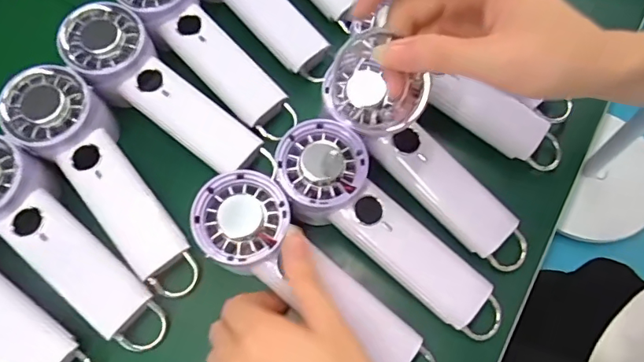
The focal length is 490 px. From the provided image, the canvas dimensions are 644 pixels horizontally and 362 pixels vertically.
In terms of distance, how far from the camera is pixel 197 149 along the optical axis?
386 millimetres

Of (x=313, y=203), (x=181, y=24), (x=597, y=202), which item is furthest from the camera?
(x=597, y=202)

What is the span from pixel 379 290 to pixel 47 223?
244mm

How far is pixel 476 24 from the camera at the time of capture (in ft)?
0.893

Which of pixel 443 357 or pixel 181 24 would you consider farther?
pixel 181 24

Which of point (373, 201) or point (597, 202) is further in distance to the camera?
point (597, 202)

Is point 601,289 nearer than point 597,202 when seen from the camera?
Yes

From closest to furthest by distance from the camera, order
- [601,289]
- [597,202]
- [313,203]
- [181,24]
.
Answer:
[313,203], [181,24], [601,289], [597,202]

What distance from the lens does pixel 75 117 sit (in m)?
0.366

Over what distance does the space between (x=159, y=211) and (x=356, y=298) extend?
15.9 cm

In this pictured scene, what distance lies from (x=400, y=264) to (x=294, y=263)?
0.265ft

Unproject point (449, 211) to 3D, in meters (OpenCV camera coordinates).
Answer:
(0.092, 0.022, 0.346)

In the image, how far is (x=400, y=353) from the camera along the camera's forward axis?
320 millimetres

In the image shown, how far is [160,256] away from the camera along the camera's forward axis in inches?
14.02

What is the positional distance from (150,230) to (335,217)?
5.38 inches

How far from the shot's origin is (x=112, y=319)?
34.1cm

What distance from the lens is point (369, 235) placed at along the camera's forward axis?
1.088ft

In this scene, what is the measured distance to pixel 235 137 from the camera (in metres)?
0.386

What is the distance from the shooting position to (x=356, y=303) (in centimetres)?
33.0

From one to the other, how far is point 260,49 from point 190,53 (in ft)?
0.189

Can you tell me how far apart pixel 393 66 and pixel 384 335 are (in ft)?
0.580

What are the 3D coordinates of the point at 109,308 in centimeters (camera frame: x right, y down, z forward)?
(-14.7, 8.9, 34.4)

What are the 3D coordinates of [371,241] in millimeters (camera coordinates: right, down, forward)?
(35, 42, 333)
